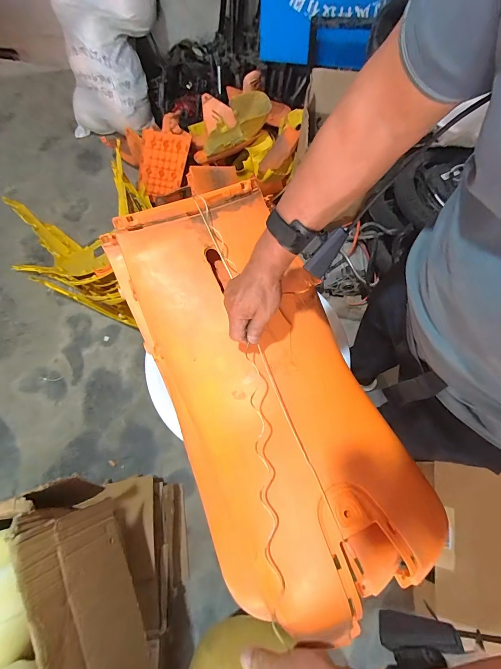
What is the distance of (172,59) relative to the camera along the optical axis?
5.419ft

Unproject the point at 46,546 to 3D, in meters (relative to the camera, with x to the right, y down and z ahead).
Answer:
(-0.368, 0.381, 0.578)

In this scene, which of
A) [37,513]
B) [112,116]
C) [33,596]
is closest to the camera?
[33,596]

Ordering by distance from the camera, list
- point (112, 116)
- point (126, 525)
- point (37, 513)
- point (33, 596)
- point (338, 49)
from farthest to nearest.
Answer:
point (112, 116) → point (338, 49) → point (126, 525) → point (37, 513) → point (33, 596)

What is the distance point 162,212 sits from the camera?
540 mm

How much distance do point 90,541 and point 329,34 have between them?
72.19 inches

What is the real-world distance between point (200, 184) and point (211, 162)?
0.171 m

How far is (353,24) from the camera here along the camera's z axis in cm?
121.4

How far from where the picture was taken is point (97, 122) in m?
1.636

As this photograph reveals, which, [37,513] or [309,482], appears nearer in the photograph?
[309,482]

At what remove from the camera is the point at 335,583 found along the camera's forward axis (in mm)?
379

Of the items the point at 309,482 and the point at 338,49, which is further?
the point at 338,49

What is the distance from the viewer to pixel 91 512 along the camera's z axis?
712mm

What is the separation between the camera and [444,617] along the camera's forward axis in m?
0.739

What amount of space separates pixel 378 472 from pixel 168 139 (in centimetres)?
156.5

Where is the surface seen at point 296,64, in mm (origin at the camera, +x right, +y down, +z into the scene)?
(204, -1194, 1424)

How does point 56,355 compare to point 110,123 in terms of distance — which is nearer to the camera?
point 56,355

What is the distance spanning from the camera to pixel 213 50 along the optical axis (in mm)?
1518

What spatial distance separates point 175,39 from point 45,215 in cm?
111.7

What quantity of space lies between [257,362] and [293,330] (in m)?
0.084

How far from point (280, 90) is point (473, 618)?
1995mm

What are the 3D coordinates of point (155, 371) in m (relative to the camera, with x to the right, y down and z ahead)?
(-0.205, 0.080, 0.693)

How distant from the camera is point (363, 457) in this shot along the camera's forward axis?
0.468m
